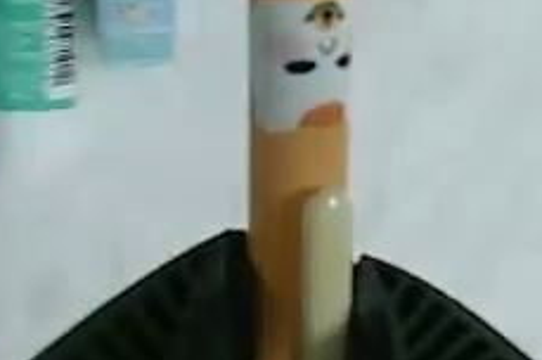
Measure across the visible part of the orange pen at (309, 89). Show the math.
Physical size ≈ 1.1 cm
Endpoints: (250, 88), (347, 90)
Apparent size = √((347 - 250)² + (90 - 88)²) = 97 px
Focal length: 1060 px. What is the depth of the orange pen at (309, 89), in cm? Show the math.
Distance from the camera = focal length × physical size / apparent size = 1060 × 1.1 / 97 = 12.0 cm
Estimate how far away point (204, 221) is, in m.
0.243
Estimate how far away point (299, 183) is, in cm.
12.1
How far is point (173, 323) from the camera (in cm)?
11.4
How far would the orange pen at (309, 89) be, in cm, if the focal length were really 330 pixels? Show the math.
Distance from the camera = focal length × physical size / apparent size = 330 × 1.1 / 97 = 3.7 cm
